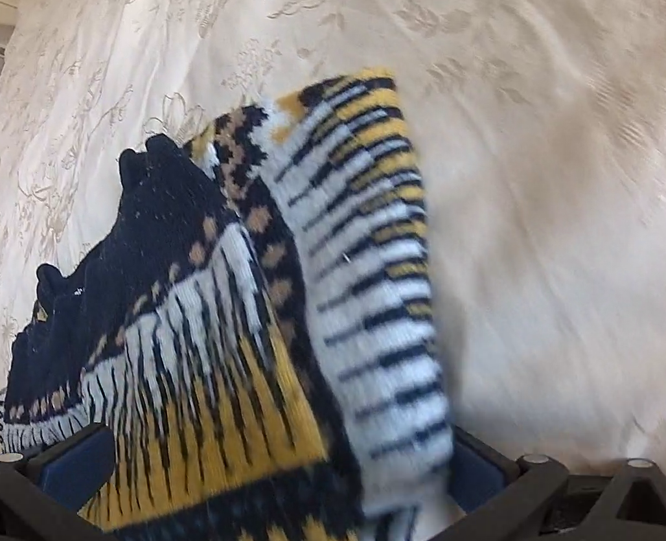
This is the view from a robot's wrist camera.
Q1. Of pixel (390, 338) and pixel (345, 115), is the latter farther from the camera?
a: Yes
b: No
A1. a

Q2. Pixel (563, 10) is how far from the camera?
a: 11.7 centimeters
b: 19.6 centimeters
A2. a

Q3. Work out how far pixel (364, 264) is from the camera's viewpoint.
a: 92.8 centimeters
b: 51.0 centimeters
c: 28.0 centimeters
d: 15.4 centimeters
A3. d

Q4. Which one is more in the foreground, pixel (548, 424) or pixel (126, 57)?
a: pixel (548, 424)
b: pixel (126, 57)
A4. a

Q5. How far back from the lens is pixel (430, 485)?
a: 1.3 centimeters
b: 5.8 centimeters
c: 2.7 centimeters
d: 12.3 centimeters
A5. d

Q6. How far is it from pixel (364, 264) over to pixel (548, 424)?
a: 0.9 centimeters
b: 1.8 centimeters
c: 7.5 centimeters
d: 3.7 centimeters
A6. c

